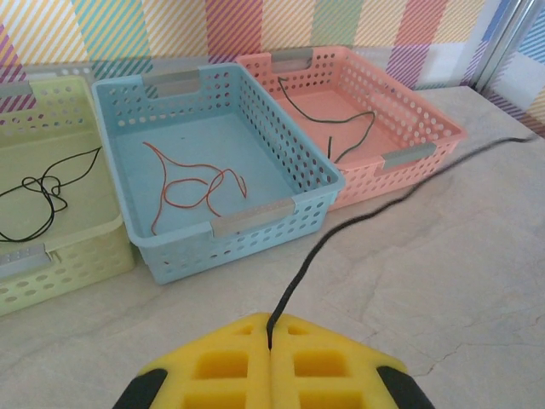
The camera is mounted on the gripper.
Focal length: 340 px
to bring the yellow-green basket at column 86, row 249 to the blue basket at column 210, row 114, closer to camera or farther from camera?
Farther.
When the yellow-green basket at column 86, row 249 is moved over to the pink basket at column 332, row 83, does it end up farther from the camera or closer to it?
Farther.
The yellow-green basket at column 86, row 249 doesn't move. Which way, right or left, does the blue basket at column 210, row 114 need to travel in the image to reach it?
Left.
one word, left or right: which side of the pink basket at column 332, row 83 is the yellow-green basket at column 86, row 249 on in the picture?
Left.
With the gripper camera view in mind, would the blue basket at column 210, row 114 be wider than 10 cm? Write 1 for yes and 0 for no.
1
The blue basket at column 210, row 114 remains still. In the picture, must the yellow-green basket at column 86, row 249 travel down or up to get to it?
Up.
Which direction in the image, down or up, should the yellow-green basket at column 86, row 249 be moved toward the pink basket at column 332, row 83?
Up.
